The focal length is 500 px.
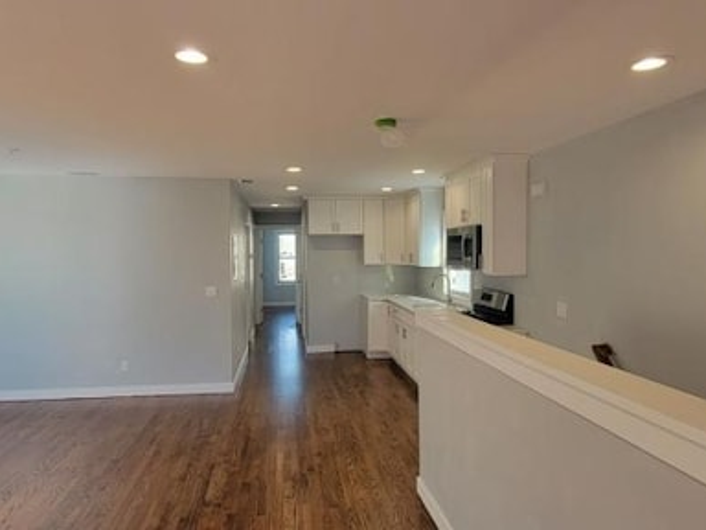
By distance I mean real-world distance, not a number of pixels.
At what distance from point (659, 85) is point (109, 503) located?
380cm

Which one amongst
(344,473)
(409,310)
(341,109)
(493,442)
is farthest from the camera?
(409,310)

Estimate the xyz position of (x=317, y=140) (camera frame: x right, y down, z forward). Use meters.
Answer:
(-0.25, -0.86, 3.48)

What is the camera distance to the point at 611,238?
315cm

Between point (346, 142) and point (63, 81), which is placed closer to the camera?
point (63, 81)

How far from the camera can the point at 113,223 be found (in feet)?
16.9

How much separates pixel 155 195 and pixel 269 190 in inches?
61.2

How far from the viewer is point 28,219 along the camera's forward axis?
5.05m

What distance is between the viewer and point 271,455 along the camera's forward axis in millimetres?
3734

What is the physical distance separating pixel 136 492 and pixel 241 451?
0.82 meters

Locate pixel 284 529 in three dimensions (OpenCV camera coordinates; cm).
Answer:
(-38, 145, 275)

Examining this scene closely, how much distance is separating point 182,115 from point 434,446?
2.36 m

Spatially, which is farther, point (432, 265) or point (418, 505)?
point (432, 265)

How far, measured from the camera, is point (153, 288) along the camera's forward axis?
525 cm

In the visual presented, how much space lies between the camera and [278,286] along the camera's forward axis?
12930 millimetres

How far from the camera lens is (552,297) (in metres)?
3.82

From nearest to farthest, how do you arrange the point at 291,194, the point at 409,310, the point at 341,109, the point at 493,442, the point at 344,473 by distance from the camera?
1. the point at 493,442
2. the point at 341,109
3. the point at 344,473
4. the point at 409,310
5. the point at 291,194

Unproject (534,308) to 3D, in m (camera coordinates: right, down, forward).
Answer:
(1.47, 0.35, 4.07)

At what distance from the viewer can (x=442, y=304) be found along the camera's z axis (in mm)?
5832

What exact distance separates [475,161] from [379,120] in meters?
1.65

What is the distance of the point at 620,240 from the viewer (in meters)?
3.07

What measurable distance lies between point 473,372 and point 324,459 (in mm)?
1836
